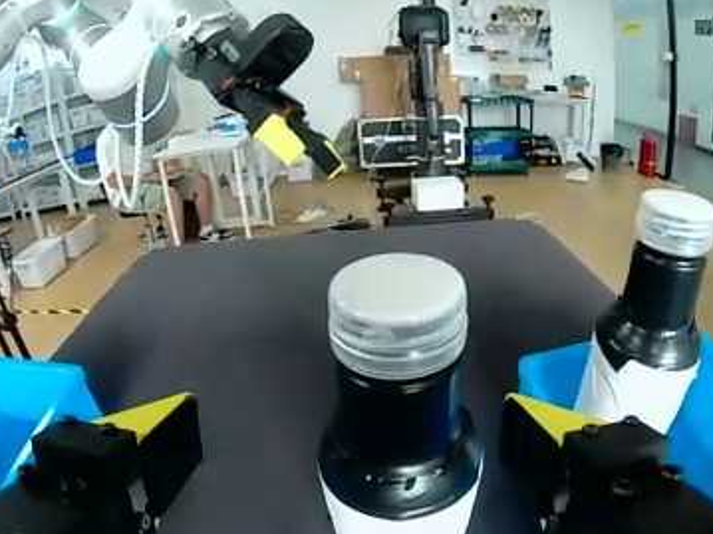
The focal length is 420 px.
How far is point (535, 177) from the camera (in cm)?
361.4
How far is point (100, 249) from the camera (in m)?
2.80
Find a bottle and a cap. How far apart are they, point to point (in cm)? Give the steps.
Bottle: at (402, 461), depth ≈ 12.1 cm
Cap: at (398, 306), depth ≈ 10.7 cm
Offset across the image ≈ 5.2 cm
Depth offset = 12.1 - 10.7 = 1.4 cm
Straight-line distance = √(offset across the image² + depth offset²) = √(5.2² + 1.4²) = 5.4 cm
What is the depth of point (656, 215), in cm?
14.9
